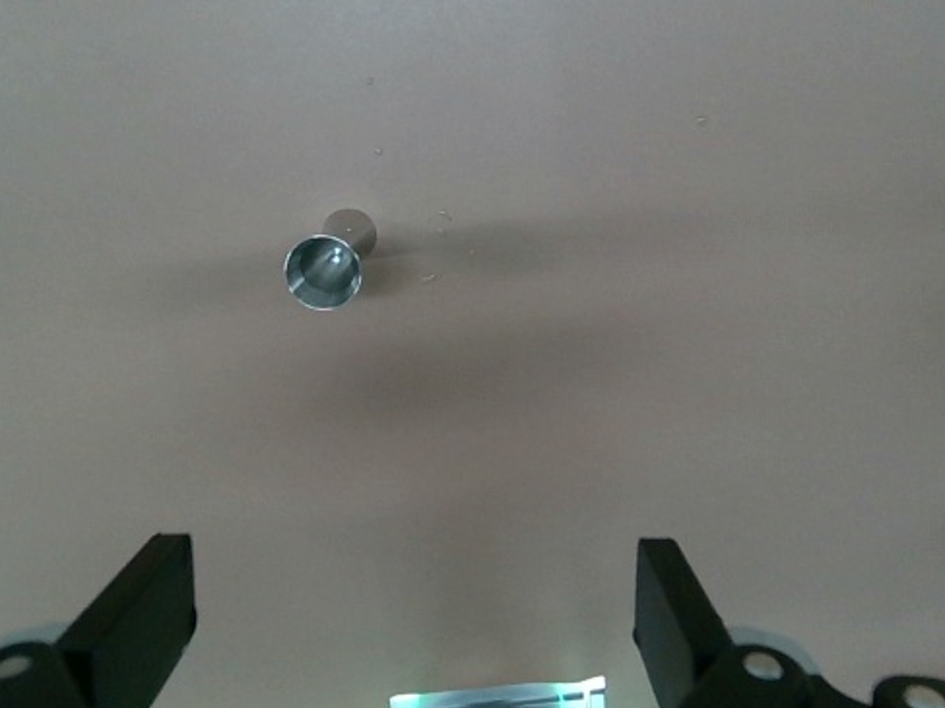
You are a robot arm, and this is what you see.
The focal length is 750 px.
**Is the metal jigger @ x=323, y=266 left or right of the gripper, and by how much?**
Left 3 in.

